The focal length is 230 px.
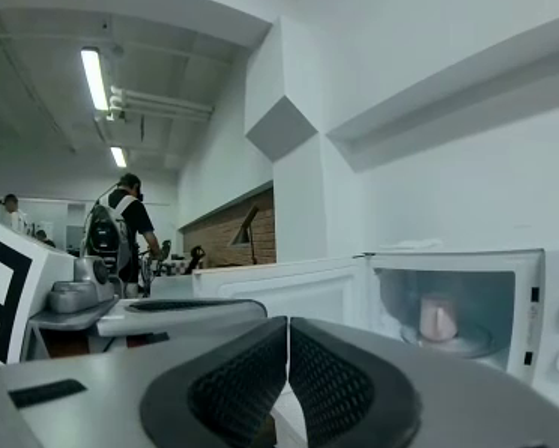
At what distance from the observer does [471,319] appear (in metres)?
0.447

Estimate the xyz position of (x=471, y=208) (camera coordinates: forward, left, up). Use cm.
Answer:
(55.3, -57.7, 4.0)

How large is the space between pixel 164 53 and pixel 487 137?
10.139 ft

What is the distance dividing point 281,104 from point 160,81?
9.169 feet

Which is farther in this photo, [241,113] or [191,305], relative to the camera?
[241,113]

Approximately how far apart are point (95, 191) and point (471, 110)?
6.125 metres

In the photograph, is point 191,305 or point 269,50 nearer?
point 191,305

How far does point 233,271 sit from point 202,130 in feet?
11.791

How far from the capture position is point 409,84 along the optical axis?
1.798 ft

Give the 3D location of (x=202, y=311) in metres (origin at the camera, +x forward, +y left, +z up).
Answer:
(0.134, 0.048, -0.055)

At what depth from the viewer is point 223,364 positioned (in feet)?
0.234

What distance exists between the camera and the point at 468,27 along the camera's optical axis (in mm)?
360

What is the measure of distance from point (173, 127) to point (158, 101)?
119.8 centimetres

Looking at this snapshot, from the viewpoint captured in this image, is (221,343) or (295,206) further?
(295,206)

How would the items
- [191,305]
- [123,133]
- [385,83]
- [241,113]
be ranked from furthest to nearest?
[123,133], [241,113], [385,83], [191,305]

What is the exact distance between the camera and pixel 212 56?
2.254 meters

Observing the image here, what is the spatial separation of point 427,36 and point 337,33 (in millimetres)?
475

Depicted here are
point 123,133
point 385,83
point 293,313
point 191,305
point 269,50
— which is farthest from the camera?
point 123,133

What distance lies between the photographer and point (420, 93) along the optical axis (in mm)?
579

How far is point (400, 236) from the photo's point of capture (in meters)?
0.776

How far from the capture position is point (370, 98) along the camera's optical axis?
0.682m

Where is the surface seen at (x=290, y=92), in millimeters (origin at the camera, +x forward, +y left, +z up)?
(838, -41, 536)

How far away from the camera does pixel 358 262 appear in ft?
1.552
